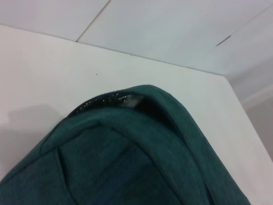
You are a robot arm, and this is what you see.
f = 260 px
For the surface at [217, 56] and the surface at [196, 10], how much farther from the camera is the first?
The distance from the camera to the surface at [217, 56] minus the distance to the surface at [196, 10] comes out to 245 millimeters.
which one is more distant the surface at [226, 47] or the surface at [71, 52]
Comparing how far the surface at [226, 47] and the surface at [71, 52] are from the camera, the farther is the surface at [226, 47].
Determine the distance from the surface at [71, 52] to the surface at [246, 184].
Measured in 3D, the distance from the surface at [71, 52] to the surface at [246, 184] is 563 millimeters.
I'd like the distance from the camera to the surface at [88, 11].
From the viewpoint of this photo, the surface at [88, 11] is 419 millimeters away.
